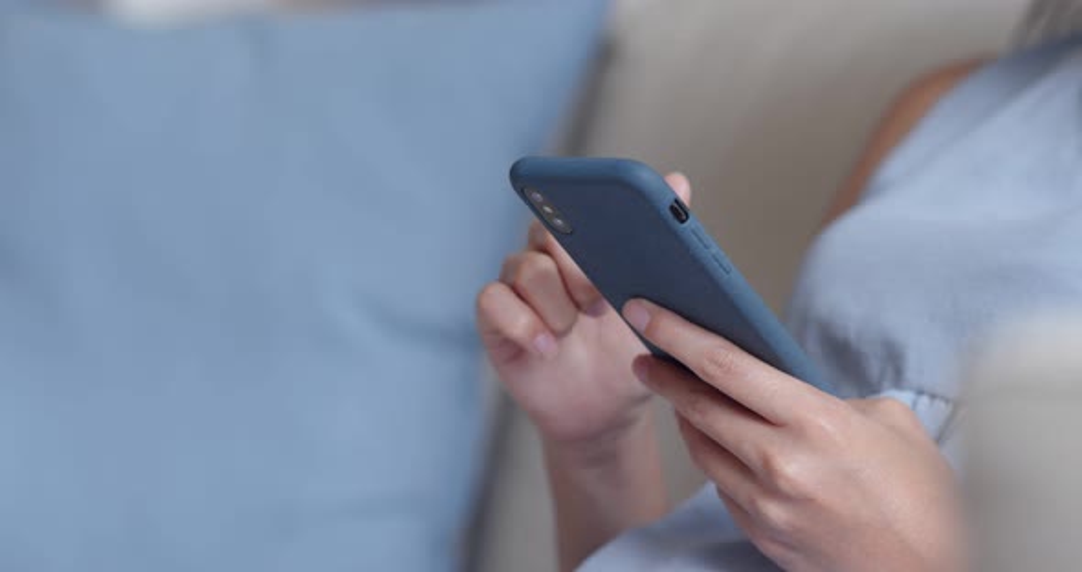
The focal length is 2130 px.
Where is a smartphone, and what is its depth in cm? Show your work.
Location: (651, 253)
Edges: (527, 158), (828, 385)
Size in pixels = √((828 − 527)² + (385 − 158)²) = 377 px
Physical size ≈ 13.2 cm
Depth = focal length × physical size / size in pixels = 2130 × 13.2 / 377 = 74.6 cm
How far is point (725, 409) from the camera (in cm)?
78.0
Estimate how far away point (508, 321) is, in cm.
89.2
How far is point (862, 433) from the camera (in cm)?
76.3
